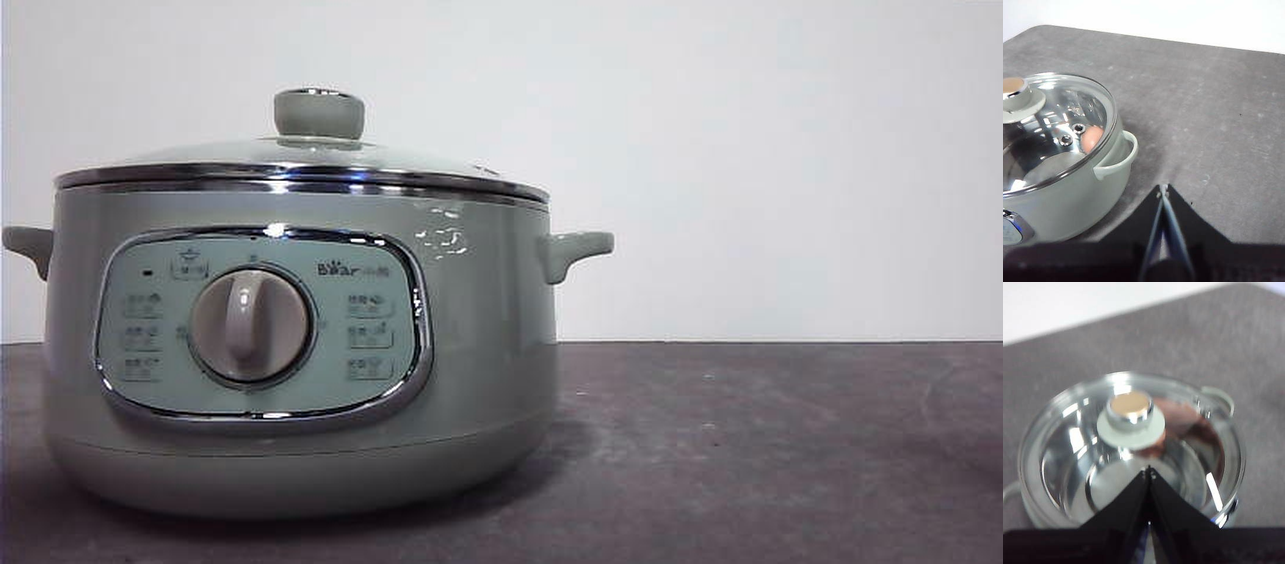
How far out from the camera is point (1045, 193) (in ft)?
0.97

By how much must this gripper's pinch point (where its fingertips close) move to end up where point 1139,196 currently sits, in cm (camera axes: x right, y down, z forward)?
(-1.7, 6.4, 29.4)

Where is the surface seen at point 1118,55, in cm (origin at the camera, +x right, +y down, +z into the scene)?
(-7.3, -24.9, 77.5)

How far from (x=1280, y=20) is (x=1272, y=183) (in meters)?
0.46

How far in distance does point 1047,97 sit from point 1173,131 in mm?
234

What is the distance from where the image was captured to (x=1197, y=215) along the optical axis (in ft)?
0.31

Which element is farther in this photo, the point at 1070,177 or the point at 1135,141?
the point at 1135,141

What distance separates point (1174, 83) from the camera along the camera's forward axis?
2.106 ft

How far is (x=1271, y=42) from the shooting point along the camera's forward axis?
0.69m

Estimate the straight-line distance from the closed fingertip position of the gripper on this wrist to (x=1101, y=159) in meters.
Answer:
0.20

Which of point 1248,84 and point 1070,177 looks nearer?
point 1070,177

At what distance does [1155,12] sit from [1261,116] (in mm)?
460

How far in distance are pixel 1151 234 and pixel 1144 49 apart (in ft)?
2.50

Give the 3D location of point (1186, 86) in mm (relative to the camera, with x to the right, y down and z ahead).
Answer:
(102, -132, 629)

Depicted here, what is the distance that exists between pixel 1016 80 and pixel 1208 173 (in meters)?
0.31

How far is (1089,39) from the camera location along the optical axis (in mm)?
870

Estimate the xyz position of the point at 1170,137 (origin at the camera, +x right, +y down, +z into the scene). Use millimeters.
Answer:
(51, -6, 512)

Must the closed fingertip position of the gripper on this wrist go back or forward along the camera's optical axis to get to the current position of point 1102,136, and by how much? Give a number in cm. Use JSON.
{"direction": "forward", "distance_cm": 20.4}

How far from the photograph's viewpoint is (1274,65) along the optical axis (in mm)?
653

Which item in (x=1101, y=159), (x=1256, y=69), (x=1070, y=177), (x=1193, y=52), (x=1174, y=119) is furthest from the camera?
(x=1193, y=52)

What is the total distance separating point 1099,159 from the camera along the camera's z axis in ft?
1.06

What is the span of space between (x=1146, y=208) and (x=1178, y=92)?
1.751ft

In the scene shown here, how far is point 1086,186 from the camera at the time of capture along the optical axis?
324mm

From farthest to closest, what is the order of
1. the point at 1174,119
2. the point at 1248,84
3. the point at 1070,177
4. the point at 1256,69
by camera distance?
the point at 1256,69 → the point at 1248,84 → the point at 1174,119 → the point at 1070,177

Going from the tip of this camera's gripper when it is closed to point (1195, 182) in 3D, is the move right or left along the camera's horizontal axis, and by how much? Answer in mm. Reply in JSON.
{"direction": "right", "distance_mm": 74}

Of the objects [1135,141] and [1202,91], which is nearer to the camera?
[1135,141]

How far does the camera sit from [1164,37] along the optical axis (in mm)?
819
